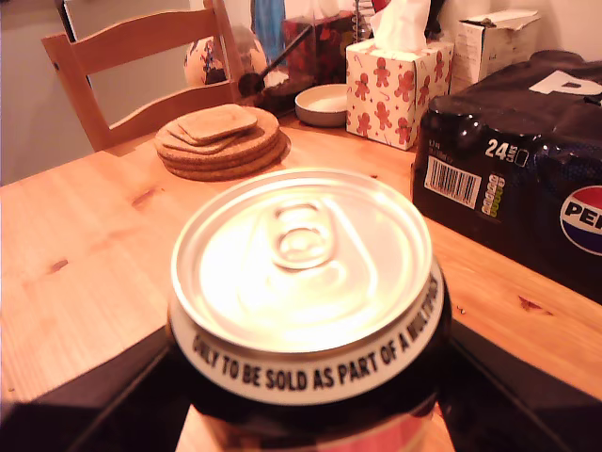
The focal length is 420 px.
**Along the viewing direction, how far away is the bowl near (323, 104)?**
Approx. 71.7 centimeters

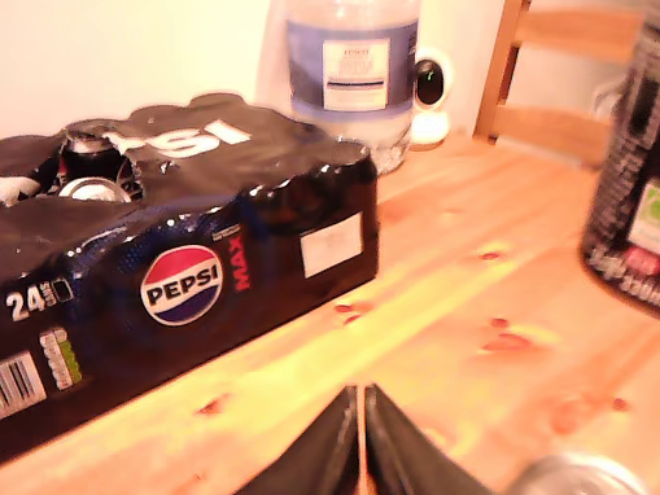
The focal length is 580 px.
**Along the viewing direction, how far away is the spot at pixel (367, 87)?**
Approx. 65.1 centimeters

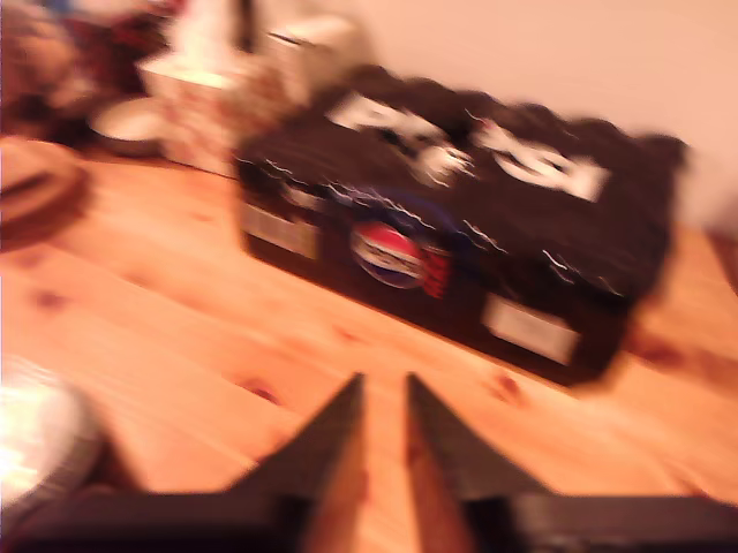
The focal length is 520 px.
**Along the viewing direction, how far away is the multipack near (461, 230)?**
Approx. 40.2 centimeters

